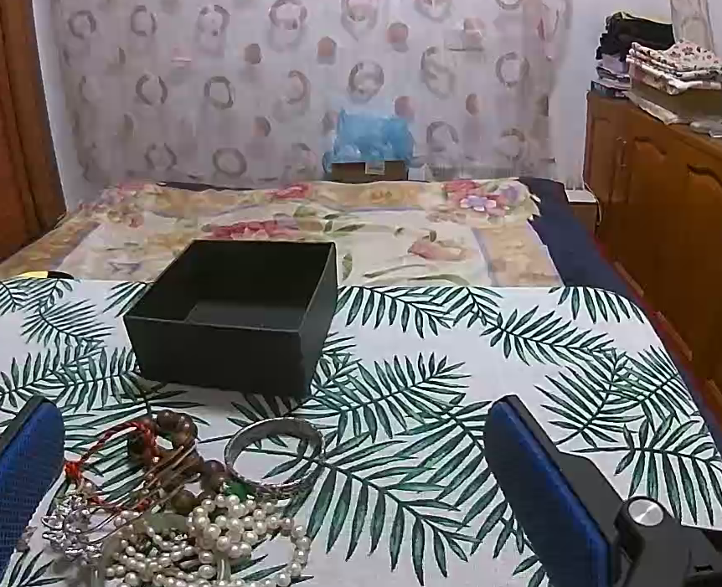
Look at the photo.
### Is point (127, 361) at less than 0.2 metres from the camera?
A. Yes
B. No
B.

### Find the depth of point (267, 228).
A. 0.6 metres
B. 0.9 metres
C. 1.3 metres
C.

### Distance from camera: which is greater, point (137, 286) or point (406, 33)?
A. point (137, 286)
B. point (406, 33)
B.

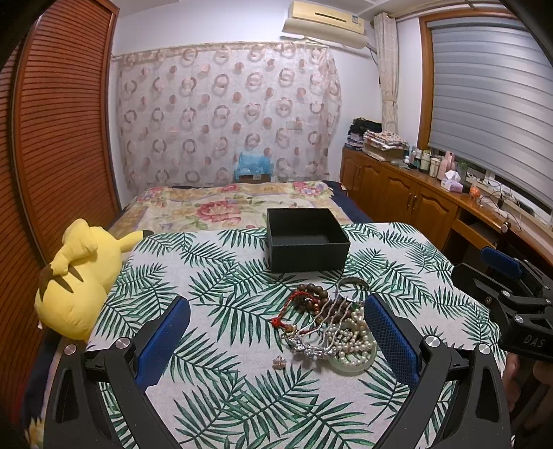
### Is point (229, 203) at less than 3 metres from the camera?
A. No
B. Yes
B.

### Find the depth of point (400, 230).
A. 1.8 metres
B. 0.9 metres
C. 0.5 metres
C.

### Distance from camera: which is greater, point (175, 75) or point (218, 290)?
A. point (175, 75)
B. point (218, 290)
A.

